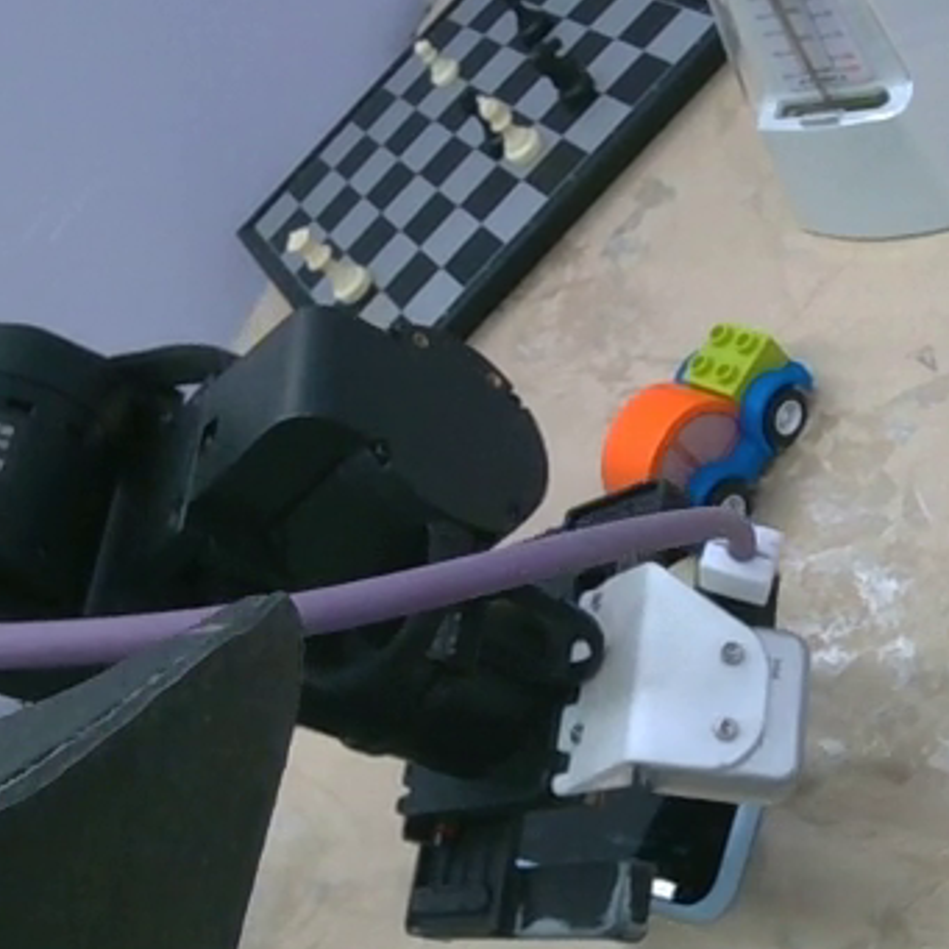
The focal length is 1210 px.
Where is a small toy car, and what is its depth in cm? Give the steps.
Position in the image: (708, 427)
Edge pixels: (648, 387), (769, 466)
Span in pixels = √((769 - 648)² + (466 - 387)²) = 145 px
Physical span ≈ 6.1 cm
Distance from the camera = focal length · physical span / span in pixels = 1210 · 6.1 / 145 = 50.9 cm
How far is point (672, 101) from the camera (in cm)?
69.6
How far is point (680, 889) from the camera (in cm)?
42.7
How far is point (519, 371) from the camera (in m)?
0.663
